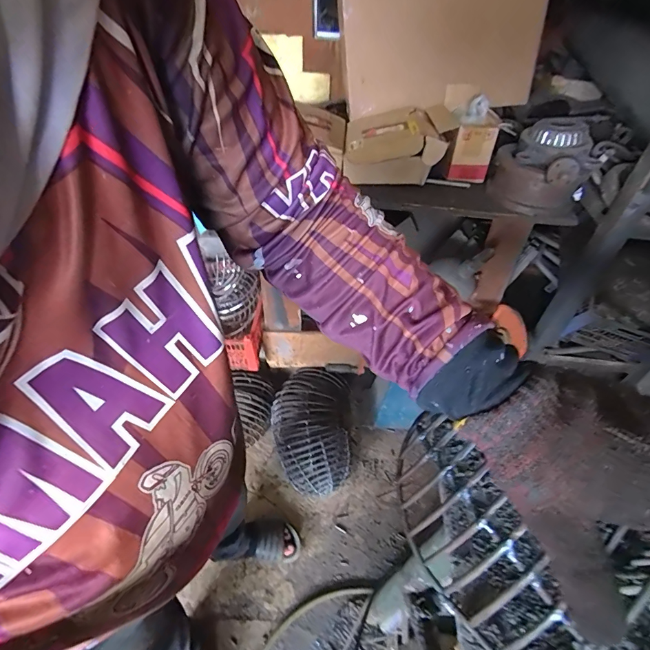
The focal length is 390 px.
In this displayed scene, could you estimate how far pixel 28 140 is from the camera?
0.136 metres

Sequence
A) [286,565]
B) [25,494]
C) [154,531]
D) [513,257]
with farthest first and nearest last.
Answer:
1. [513,257]
2. [286,565]
3. [154,531]
4. [25,494]

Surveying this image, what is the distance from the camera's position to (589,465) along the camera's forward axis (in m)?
0.204

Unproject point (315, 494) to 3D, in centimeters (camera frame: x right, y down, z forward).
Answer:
(-2.8, 53.5, 119.9)

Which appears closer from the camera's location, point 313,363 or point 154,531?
point 154,531

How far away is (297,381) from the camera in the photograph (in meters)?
1.376

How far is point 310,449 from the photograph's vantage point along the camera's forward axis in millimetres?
1161

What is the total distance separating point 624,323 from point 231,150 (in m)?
1.185

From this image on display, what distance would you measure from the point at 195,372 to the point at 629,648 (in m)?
0.365

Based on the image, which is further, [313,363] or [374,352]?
[313,363]

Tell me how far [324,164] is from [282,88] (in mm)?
53

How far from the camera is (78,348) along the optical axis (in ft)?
0.638

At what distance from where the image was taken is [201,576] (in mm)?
1039

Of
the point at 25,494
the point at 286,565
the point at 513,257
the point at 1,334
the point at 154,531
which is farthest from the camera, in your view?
the point at 513,257

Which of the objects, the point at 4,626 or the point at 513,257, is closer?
the point at 4,626

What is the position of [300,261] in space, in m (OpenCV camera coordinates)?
(-0.018, -0.046, 0.284)

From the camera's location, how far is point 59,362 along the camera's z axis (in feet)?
0.628

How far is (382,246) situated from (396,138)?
34.22 inches

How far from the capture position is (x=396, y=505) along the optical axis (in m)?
1.182

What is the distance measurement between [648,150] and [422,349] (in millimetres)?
912

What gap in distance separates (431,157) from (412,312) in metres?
0.832

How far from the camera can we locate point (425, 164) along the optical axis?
97.8 cm

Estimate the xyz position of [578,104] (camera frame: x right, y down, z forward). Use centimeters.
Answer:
(89.3, -77.4, 137.2)
